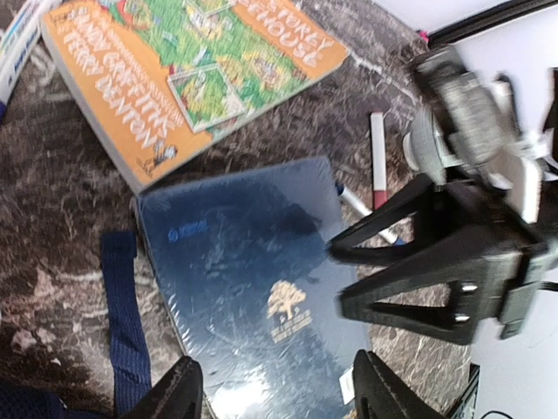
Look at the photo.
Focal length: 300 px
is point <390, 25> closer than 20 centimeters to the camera nope
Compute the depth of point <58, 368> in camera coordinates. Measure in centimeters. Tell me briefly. Roughly 12.3 centimeters from the viewpoint.
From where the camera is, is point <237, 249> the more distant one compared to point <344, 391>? nope
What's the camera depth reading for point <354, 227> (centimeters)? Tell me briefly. Close to 17.9 centimeters.
